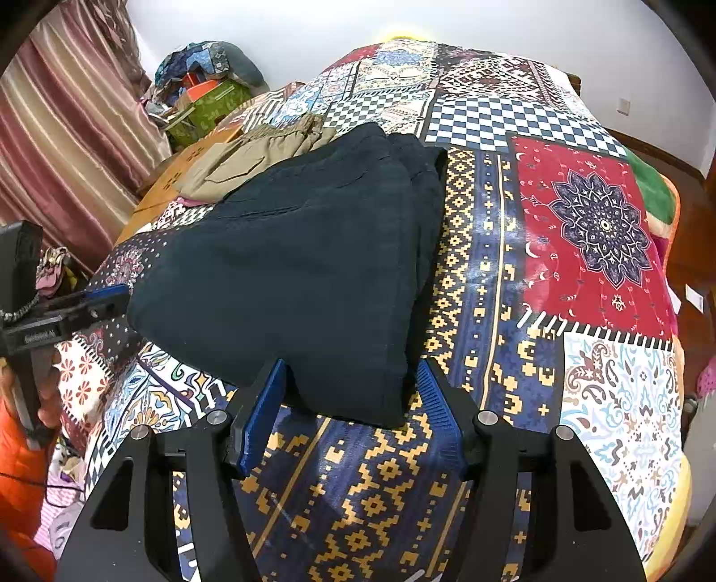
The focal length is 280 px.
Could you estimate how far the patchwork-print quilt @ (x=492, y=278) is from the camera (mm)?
roughly 169 millimeters

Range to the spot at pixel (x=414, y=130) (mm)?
roughly 247 millimeters

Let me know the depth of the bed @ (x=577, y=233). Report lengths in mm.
roughly 162 millimeters

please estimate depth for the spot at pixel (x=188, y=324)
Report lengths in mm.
roughly 146 millimeters

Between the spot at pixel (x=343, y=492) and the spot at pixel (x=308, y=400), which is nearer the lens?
the spot at pixel (x=343, y=492)

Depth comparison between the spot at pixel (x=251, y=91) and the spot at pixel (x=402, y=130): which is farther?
the spot at pixel (x=251, y=91)

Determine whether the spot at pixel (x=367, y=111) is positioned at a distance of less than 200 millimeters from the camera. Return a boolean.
false

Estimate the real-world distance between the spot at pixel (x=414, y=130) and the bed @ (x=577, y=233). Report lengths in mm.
roughly 189 millimeters

